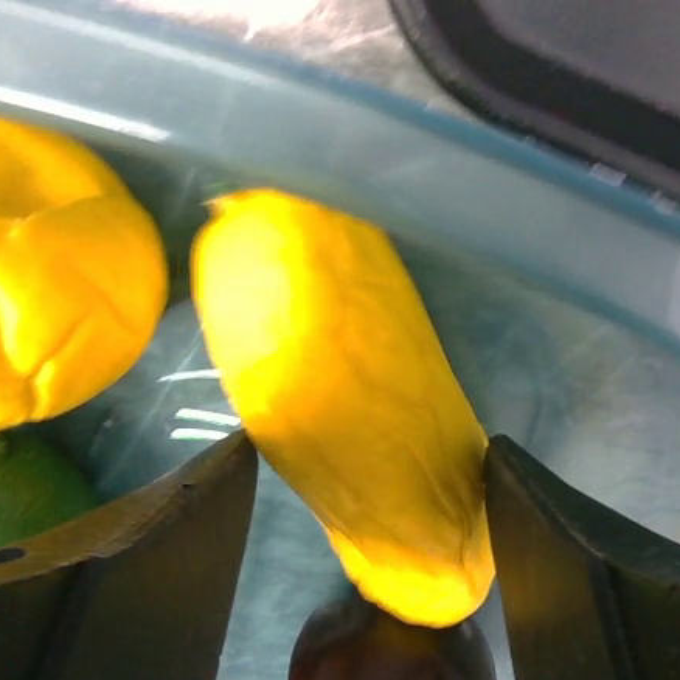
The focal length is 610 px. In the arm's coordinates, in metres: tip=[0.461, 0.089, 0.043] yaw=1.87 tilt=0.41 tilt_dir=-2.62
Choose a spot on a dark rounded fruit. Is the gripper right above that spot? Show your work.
Dark rounded fruit: at (374, 679)
Spot straight below the gripper: (367, 445)
Gap right in the picture ≈ 0.005 m
Gap up in the picture ≈ -0.045 m
Picture right, in the arm's axes = (cos(yaw), sin(yaw)) = (cos(1.87), sin(1.87)) = (-0.295, 0.956)
Picture up, in the arm's axes = (-sin(yaw), cos(yaw)) = (-0.956, -0.295)
Move = gap right × picture right + gap up × picture up = 0.005 × (-0.295, 0.956) + (-0.045) × (-0.956, -0.295) = (0.042, 0.018) m
Goal = tip + move = (0.461, 0.089) + (0.042, 0.018) = (0.503, 0.107) m
Length of the move = √(0.042² + 0.018²) = 0.046 m
Lined up (within 0.02 m)? 0.046 ≥ 0.02, so no
